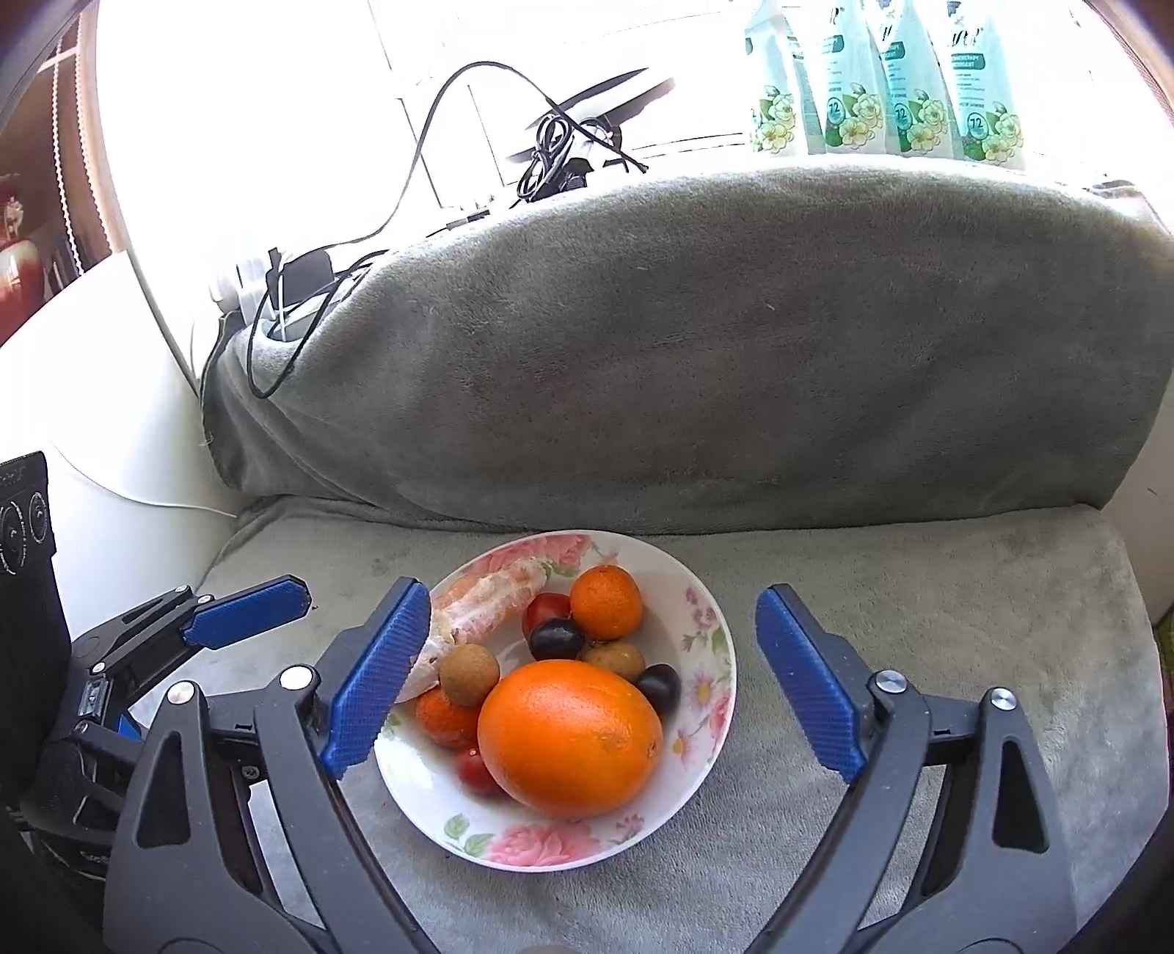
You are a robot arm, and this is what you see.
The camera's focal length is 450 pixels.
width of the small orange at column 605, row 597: 3.3 centimeters
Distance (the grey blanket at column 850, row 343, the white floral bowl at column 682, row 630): 15.0 centimeters
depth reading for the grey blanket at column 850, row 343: 16.6 centimeters
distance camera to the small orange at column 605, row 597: 19.8 centimeters
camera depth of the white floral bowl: 19.7 centimeters
